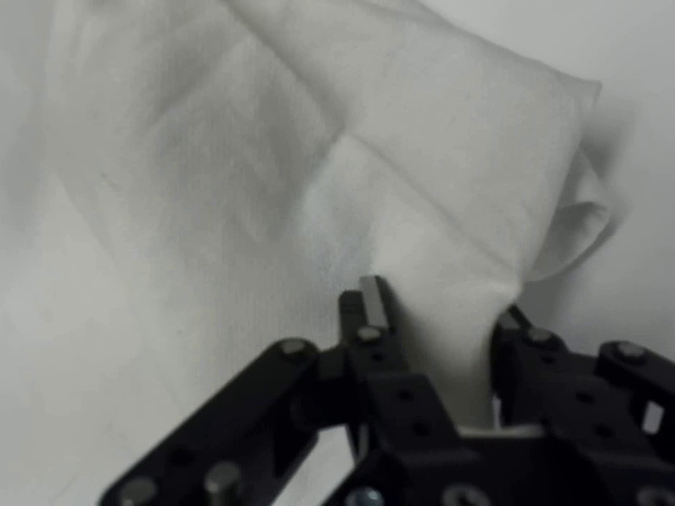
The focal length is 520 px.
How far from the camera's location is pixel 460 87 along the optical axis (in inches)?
6.49

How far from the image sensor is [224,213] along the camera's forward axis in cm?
17.0

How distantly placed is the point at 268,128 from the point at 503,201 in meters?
0.079

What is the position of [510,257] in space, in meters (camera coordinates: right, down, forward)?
(0.048, 0.001, 0.145)

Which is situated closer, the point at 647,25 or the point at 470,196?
the point at 470,196

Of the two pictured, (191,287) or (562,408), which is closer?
(562,408)

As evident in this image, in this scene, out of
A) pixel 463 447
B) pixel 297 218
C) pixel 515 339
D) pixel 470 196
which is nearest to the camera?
pixel 463 447

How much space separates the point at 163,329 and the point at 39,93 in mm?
196

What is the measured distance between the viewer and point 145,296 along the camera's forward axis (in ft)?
0.566

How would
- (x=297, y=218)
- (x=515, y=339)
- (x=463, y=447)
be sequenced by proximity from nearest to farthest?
(x=463, y=447)
(x=515, y=339)
(x=297, y=218)

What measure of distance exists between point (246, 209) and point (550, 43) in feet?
0.422

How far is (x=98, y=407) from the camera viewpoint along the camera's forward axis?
0.934 feet

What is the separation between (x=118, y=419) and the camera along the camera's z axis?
28.0 cm

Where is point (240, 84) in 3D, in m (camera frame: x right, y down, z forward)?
(-0.032, -0.056, 0.171)

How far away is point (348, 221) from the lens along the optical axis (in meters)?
0.171

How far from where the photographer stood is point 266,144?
6.81 inches

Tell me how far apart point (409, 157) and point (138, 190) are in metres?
0.089

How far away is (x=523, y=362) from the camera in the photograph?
12.2 centimetres

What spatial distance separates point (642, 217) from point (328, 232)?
113 mm

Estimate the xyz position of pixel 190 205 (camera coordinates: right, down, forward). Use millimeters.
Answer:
(-48, -16, 168)

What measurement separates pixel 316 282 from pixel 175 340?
5.1 centimetres

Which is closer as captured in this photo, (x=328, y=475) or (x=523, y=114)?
(x=523, y=114)

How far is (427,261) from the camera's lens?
152 mm
